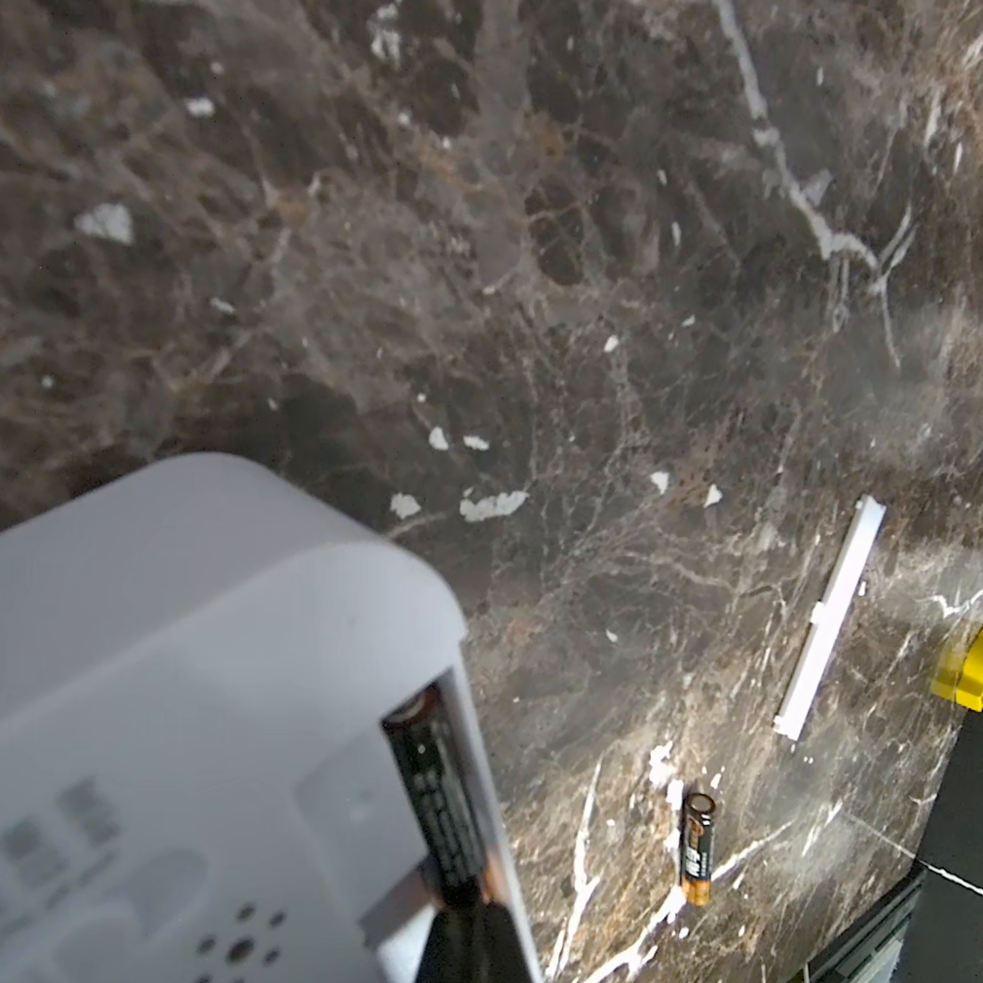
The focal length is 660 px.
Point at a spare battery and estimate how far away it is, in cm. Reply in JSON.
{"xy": [700, 847], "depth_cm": 23.0}
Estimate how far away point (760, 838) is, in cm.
29.3
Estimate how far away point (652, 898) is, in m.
0.24
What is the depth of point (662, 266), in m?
0.15
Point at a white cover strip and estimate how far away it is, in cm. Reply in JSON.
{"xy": [829, 623], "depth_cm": 26.9}
